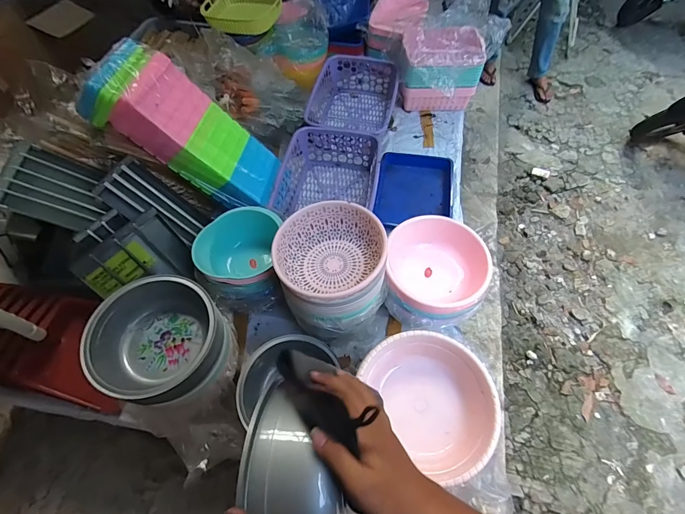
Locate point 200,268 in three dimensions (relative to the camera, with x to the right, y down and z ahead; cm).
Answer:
(-35.6, 2.8, 86.0)

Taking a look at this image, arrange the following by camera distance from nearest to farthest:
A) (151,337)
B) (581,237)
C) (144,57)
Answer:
1. (151,337)
2. (144,57)
3. (581,237)

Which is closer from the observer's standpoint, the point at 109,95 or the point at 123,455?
the point at 109,95

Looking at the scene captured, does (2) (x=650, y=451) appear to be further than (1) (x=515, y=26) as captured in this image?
No

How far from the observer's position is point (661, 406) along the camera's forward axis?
1.225m

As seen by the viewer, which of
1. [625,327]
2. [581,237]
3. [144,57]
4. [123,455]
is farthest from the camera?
[581,237]

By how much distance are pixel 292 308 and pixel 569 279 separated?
1311mm

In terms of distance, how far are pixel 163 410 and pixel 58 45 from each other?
206.4cm

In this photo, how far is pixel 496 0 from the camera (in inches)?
69.63

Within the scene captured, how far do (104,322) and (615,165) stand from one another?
2275 mm

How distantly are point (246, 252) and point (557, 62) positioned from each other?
91.38 inches

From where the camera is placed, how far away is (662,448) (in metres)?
1.158

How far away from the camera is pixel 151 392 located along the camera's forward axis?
0.645 metres

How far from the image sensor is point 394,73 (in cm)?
137.4

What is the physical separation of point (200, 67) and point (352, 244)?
2.483ft

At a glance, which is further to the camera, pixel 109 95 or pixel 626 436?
pixel 626 436

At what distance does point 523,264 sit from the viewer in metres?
1.559

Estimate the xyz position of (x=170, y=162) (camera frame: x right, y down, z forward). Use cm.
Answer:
(-47.8, -26.3, 95.1)

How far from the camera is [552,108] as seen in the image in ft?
6.464

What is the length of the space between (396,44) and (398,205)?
0.662 metres

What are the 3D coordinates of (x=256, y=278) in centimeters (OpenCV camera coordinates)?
(-21.7, 5.3, 86.8)

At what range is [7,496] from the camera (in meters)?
1.080

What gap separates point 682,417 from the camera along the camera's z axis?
1.209 metres
